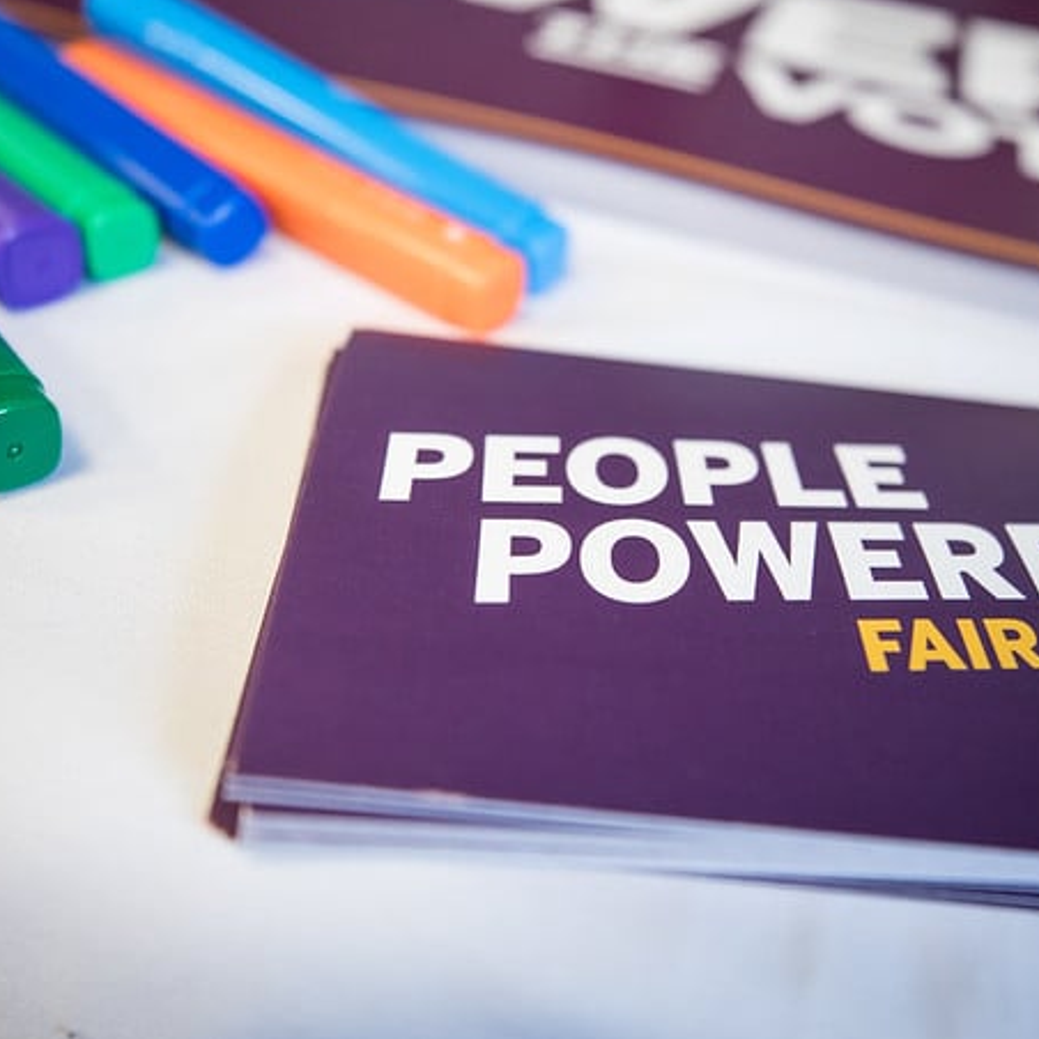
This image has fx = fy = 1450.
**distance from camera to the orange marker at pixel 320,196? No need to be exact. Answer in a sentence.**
The distance from the camera to the orange marker at pixel 320,196 is 290 mm.

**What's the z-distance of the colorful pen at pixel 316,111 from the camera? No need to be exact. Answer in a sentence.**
Along the camera's viewing axis, the colorful pen at pixel 316,111 is 302 mm out.

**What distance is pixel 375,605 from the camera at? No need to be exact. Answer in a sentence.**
The scene depth at pixel 375,605 is 210 mm.

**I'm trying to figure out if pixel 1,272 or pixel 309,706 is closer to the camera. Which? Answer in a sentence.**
Between pixel 1,272 and pixel 309,706, the one more in the foreground is pixel 309,706.

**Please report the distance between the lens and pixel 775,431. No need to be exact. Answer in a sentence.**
The distance from the camera to pixel 775,431 comes out to 251 mm.

